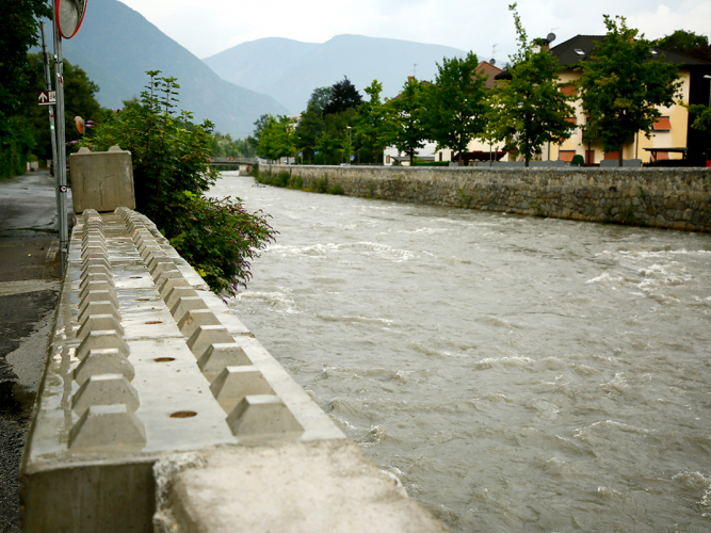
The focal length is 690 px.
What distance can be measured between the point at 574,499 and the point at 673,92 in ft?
112

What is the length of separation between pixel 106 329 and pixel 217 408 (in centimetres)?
81

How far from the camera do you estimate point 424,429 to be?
6345mm

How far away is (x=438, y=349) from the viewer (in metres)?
8.95

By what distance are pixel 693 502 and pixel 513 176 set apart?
27106 millimetres

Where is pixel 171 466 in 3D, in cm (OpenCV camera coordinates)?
(-43, 46, 159)

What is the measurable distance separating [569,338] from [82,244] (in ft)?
22.1

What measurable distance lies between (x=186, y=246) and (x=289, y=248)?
985cm

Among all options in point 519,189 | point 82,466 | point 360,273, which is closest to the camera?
point 82,466

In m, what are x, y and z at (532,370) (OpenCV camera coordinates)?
(2.05, 1.20, 8.08)

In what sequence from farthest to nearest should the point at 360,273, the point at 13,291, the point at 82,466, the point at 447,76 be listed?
the point at 447,76 → the point at 360,273 → the point at 13,291 → the point at 82,466

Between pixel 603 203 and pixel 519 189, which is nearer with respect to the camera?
pixel 603 203

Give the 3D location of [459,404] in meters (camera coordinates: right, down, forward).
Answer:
(1.04, 1.38, 6.96)

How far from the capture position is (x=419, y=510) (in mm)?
1446

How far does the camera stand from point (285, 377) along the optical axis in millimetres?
2279

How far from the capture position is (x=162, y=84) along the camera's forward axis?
947 cm

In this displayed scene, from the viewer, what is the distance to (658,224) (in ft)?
77.2

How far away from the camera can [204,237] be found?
9.34 m

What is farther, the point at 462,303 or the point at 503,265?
the point at 503,265

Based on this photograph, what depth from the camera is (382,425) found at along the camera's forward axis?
6.42 m

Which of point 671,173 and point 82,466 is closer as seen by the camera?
point 82,466

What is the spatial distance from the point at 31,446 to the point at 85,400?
9.7 inches

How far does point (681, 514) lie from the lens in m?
4.98
